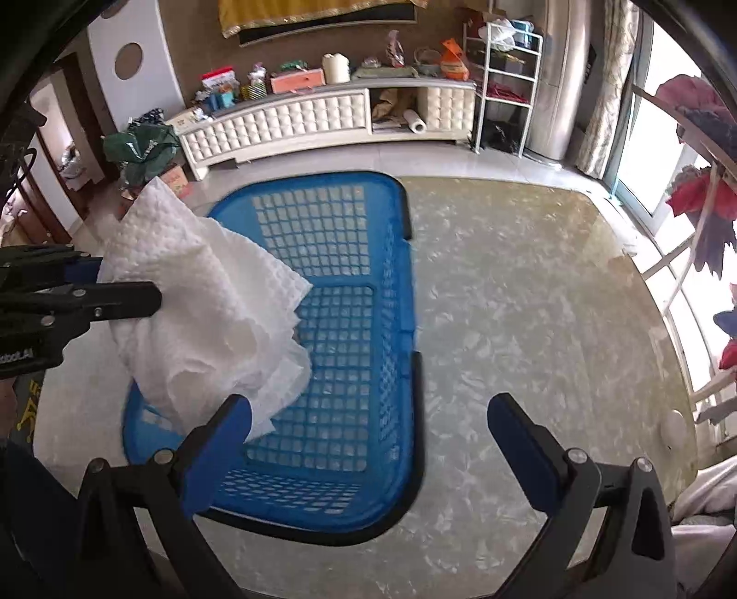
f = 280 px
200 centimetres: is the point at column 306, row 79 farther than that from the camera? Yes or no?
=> no
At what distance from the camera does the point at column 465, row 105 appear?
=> 117 centimetres
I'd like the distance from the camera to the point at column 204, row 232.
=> 12 centimetres
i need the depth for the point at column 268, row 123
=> 120 centimetres
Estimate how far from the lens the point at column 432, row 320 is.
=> 30 centimetres
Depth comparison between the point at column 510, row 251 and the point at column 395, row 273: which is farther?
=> the point at column 510, row 251
